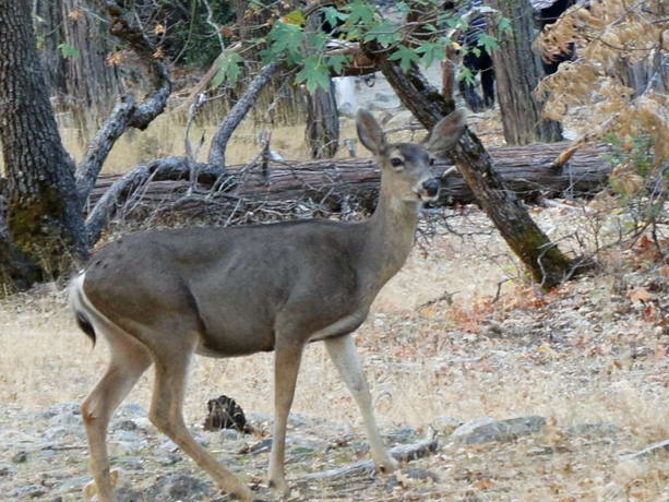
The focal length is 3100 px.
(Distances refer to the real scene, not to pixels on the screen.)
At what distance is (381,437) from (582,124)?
11856 mm

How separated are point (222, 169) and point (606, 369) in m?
12.2

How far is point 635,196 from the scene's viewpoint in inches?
1044

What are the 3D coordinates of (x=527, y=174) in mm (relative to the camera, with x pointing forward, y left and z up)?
(36776, -2291, 913)

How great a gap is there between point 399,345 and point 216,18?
42.5 metres

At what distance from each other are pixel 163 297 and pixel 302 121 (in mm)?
33735

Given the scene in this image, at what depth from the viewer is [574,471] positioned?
1412 centimetres

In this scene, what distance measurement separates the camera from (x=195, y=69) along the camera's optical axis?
2710 inches

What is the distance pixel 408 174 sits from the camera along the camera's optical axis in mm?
16002

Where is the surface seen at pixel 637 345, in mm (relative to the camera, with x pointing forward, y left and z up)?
(23803, -2325, -723)

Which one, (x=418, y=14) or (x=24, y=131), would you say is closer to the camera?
(x=418, y=14)

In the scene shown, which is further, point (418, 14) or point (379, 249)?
point (418, 14)

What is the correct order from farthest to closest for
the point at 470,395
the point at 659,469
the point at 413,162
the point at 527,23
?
the point at 527,23, the point at 470,395, the point at 413,162, the point at 659,469

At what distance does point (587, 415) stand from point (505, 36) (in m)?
20.5

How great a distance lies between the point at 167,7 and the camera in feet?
209

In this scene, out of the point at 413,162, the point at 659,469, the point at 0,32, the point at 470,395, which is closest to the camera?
the point at 659,469

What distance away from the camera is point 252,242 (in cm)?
1527

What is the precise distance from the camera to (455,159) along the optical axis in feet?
86.2

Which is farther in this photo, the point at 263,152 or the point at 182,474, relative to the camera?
the point at 263,152

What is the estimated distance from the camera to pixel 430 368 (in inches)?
923

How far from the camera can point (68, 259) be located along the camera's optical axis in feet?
105

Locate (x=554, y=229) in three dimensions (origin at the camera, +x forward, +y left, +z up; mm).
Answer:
(32757, -2327, 225)

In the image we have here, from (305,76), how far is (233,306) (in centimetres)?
358
